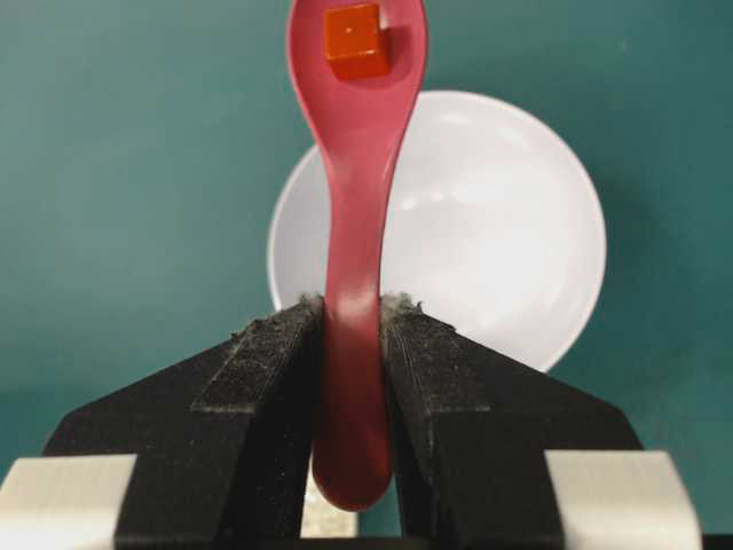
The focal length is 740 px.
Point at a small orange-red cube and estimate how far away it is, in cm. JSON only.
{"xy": [353, 34], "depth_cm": 15.5}
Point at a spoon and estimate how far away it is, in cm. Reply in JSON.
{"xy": [355, 173], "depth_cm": 15.6}
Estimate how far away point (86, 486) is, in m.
0.076
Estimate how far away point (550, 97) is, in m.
0.415
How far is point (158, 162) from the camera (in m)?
0.449
